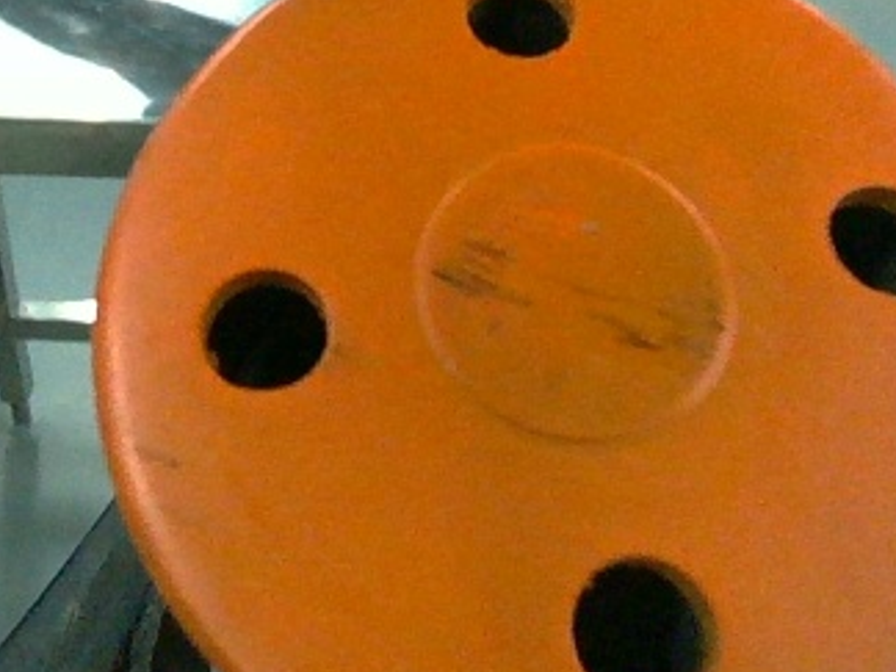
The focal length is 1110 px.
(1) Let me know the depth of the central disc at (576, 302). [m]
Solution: 0.078 metres, roughly.
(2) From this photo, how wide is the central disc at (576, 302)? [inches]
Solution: Just about 0.9 inches.
